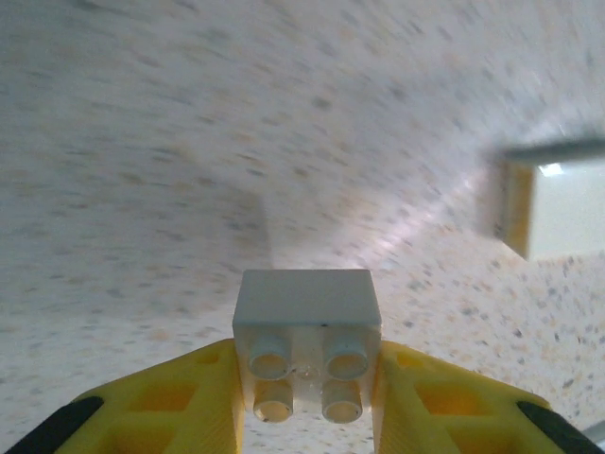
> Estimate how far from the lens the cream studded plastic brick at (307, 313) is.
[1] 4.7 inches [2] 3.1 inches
[2] 3.1 inches
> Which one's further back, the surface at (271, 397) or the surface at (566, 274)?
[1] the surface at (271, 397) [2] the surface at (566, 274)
[2] the surface at (566, 274)
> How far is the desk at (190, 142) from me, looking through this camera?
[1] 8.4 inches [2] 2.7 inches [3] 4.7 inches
[3] 4.7 inches
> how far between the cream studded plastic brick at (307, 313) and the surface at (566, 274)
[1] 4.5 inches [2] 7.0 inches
[1] 4.5 inches
